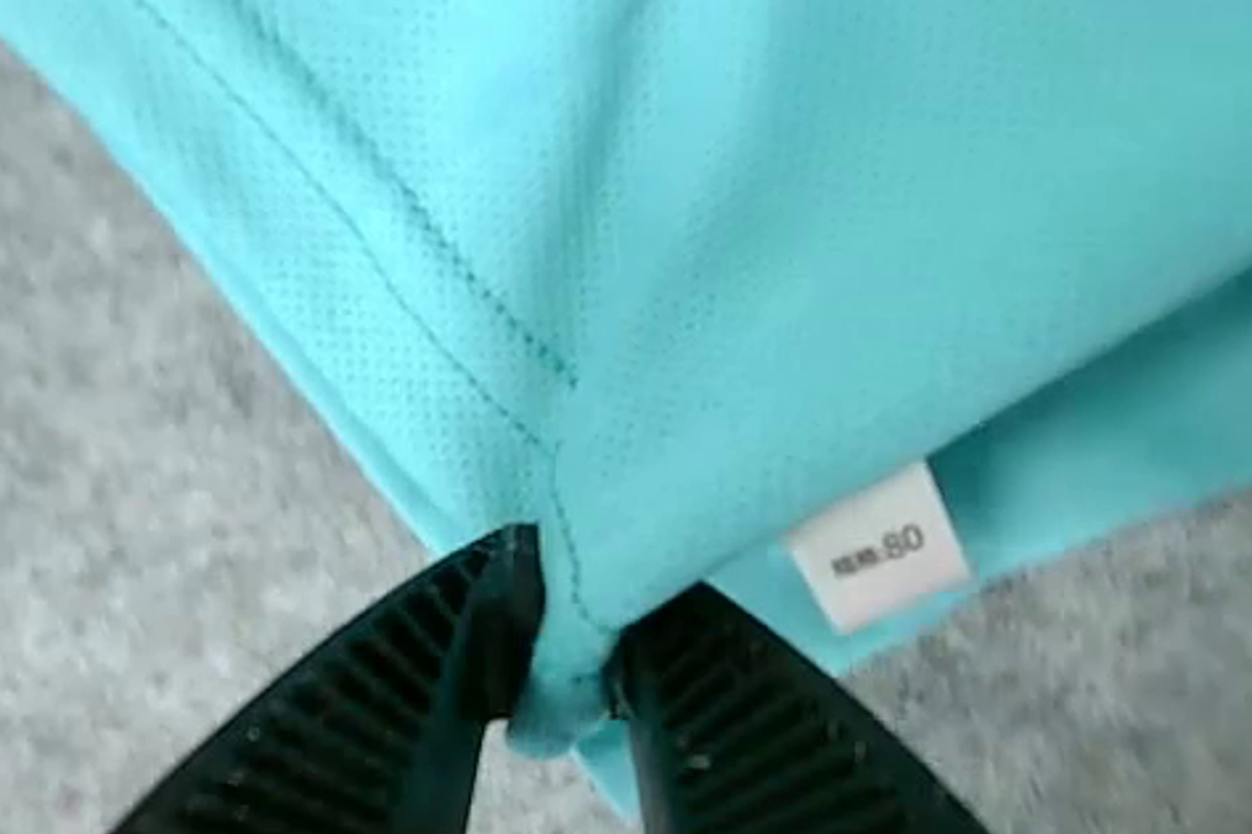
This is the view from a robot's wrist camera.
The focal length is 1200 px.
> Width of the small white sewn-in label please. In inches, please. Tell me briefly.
0.6in
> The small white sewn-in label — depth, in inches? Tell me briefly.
4.8in or so.
